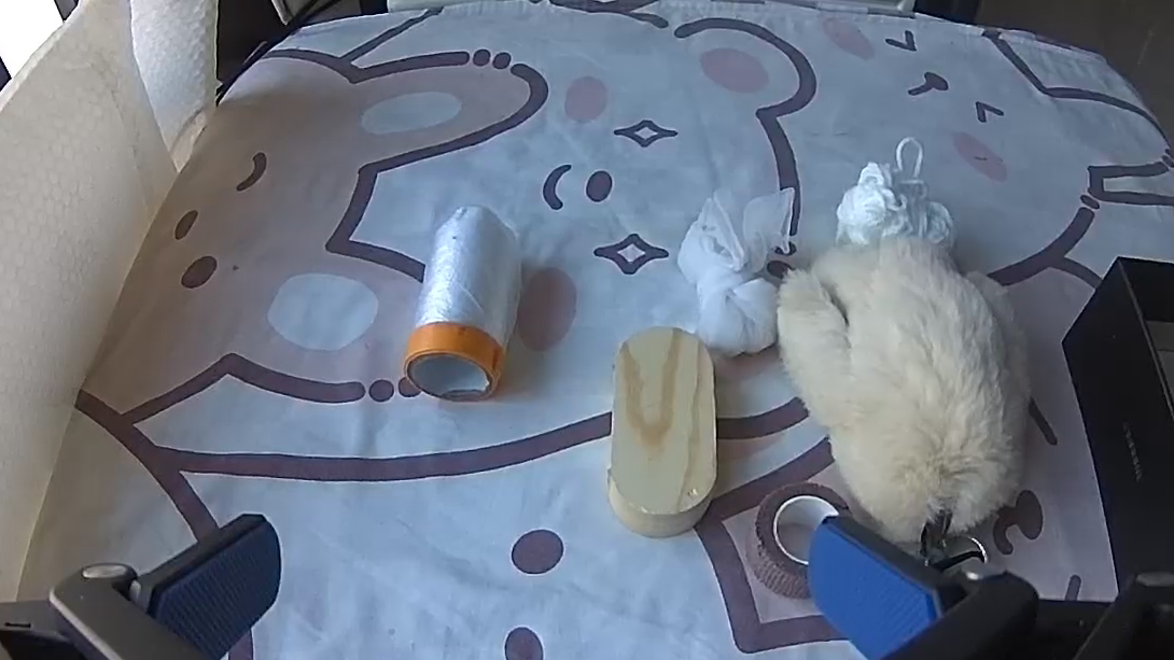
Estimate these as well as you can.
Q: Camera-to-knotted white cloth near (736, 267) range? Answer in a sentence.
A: I'd estimate 369 mm.
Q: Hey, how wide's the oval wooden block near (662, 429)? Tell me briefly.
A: Around 44 mm across.
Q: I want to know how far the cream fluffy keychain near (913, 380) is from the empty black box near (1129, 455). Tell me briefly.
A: Roughly 130 mm in a straight line.
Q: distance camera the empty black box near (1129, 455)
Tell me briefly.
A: Roughly 294 mm from the viewpoint.
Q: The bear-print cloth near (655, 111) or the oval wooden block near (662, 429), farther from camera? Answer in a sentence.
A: The bear-print cloth is deeper.
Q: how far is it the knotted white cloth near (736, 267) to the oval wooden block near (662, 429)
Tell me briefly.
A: Best guess: 90 mm.
